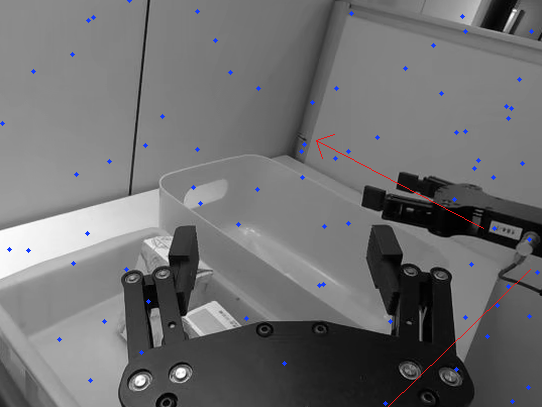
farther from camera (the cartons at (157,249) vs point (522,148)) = point (522,148)
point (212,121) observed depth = 626 millimeters
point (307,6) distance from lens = 637 millimeters
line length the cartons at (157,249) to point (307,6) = 491 millimeters
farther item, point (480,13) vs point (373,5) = point (480,13)
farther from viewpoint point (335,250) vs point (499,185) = point (499,185)
